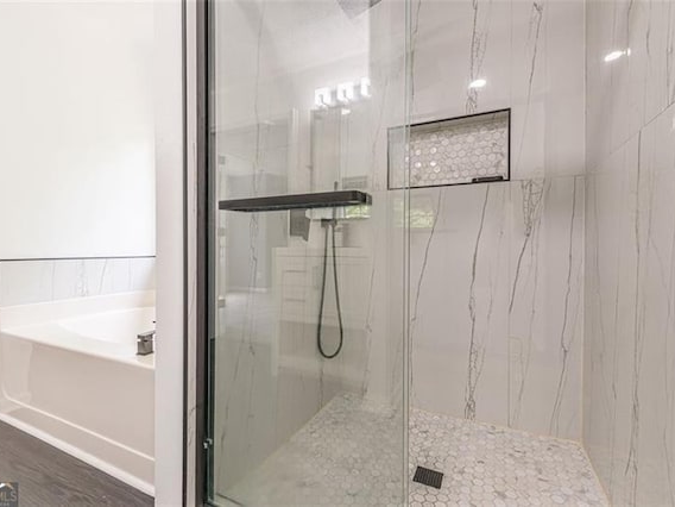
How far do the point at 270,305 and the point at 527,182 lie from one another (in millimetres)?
1529

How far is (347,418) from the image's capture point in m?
1.34

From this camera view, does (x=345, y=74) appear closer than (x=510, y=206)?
Yes

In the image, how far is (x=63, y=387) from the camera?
73.8 inches

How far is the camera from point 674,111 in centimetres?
88

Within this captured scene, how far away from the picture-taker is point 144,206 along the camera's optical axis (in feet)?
10.9

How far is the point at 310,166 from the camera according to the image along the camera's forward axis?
1323 millimetres

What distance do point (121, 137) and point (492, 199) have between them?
3142mm

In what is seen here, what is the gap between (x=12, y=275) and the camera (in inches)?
91.8

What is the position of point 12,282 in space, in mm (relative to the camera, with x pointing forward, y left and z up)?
(2330, 2273, -204)

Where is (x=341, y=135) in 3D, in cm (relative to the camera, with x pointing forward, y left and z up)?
(131, -1, 45)

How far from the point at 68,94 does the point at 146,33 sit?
882 millimetres

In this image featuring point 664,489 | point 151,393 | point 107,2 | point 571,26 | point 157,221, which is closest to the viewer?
point 664,489

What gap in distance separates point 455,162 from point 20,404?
10.1 ft

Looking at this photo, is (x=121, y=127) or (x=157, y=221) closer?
(x=157, y=221)

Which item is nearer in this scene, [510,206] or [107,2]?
[510,206]

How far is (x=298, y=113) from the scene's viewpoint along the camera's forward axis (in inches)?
54.2

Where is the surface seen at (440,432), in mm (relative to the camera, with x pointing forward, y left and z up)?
(1931, -562, -986)

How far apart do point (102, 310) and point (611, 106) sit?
363 cm

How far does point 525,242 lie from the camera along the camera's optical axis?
194 cm

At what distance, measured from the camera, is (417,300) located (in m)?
2.19

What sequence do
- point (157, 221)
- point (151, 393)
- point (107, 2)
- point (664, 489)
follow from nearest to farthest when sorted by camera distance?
point (664, 489) → point (157, 221) → point (151, 393) → point (107, 2)

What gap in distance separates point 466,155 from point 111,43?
309 cm
